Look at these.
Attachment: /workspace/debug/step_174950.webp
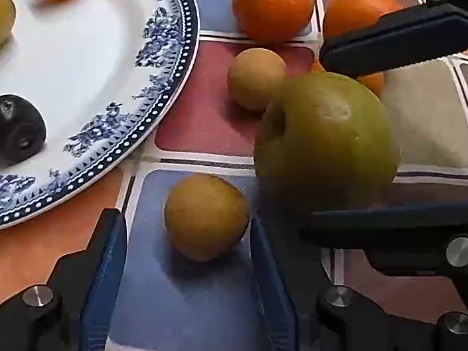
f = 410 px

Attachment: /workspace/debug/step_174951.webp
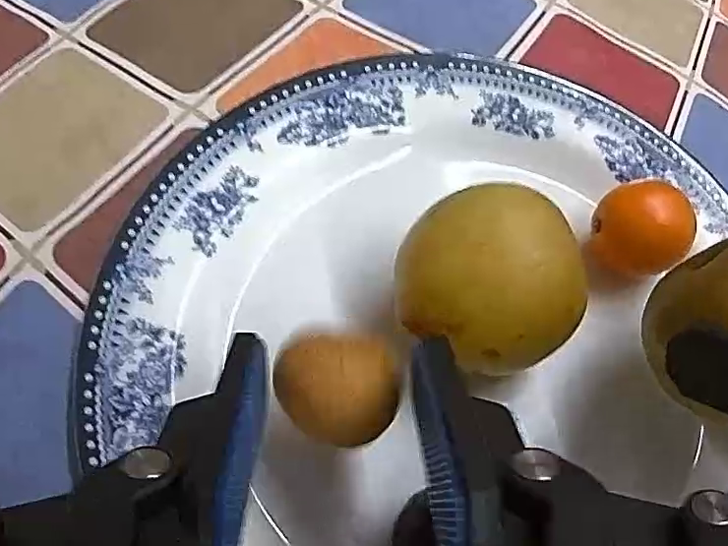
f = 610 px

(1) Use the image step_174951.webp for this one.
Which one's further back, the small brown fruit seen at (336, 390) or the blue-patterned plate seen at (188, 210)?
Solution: The blue-patterned plate
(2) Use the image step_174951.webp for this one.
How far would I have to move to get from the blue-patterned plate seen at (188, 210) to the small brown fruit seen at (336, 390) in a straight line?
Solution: Approx. 8.4cm
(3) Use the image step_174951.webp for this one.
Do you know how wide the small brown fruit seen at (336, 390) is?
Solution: Approx. 2.5cm
